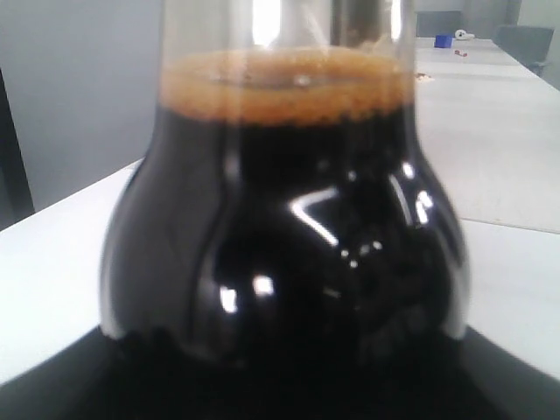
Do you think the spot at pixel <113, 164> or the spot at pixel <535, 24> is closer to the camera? The spot at pixel <113, 164>
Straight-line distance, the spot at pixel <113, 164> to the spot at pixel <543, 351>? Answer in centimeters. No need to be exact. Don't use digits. Ninety-four centimetres
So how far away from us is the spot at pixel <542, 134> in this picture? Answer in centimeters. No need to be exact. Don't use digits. Sixty-eight centimetres
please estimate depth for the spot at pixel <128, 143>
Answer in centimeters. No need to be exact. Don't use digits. One hundred three centimetres
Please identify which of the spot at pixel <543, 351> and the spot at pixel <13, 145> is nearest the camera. The spot at pixel <543, 351>
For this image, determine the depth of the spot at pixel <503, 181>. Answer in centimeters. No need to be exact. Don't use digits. Fifty centimetres
